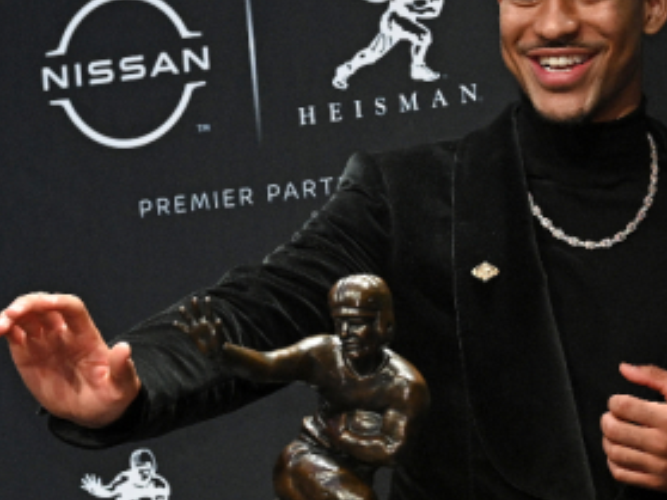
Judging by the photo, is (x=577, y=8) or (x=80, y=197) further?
(x=80, y=197)

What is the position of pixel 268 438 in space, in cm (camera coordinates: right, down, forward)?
(-12, 34, 692)

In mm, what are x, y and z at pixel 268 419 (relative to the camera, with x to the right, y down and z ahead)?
(-115, 303, 6916)

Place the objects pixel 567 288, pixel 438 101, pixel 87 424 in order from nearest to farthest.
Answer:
pixel 87 424 → pixel 567 288 → pixel 438 101

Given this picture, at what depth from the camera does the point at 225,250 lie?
703cm

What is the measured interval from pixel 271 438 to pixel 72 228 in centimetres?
58

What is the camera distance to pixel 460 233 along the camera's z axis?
5.49 metres

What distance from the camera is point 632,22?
5.61 metres

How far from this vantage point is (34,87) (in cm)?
727

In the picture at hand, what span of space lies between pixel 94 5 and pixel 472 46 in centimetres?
76

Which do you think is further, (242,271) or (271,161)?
(271,161)

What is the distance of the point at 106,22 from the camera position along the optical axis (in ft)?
23.8

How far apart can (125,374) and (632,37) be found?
1.33 m

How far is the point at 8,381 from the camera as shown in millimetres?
7117

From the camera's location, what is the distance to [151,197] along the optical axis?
23.4 ft

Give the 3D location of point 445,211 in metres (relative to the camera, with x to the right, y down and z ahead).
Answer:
(0.16, -0.05, 5.58)

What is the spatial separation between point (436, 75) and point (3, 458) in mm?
1051

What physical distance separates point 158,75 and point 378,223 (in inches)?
64.1

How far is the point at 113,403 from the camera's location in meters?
4.56

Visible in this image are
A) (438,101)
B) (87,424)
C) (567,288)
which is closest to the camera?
(87,424)

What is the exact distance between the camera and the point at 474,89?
274 inches

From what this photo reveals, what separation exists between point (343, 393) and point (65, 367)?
1.08ft
